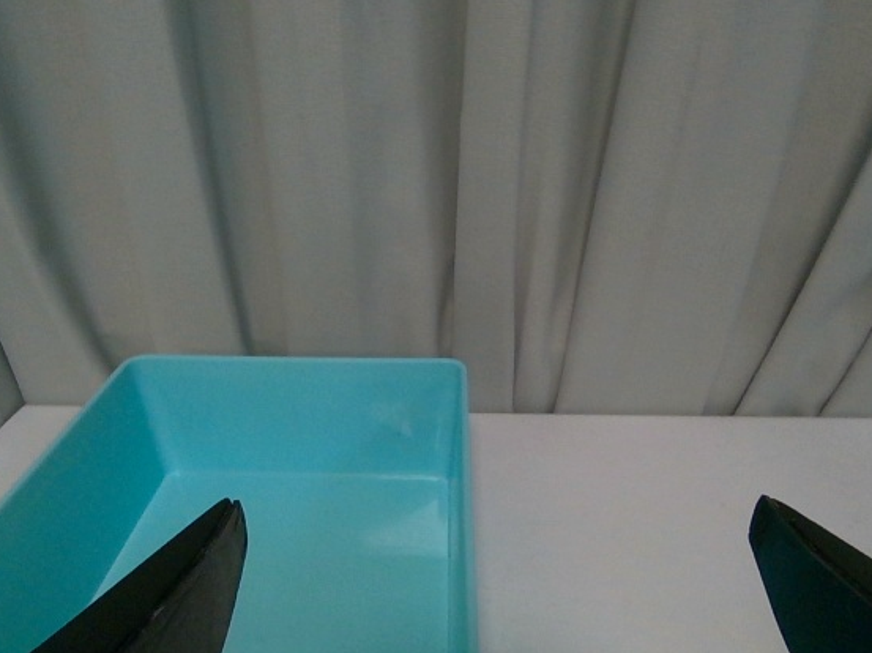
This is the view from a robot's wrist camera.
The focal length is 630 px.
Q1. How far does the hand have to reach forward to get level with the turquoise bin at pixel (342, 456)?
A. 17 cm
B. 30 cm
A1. B

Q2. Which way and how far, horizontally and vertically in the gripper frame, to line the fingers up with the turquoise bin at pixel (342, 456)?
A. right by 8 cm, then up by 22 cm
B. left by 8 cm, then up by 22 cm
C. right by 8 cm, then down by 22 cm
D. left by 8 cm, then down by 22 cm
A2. D

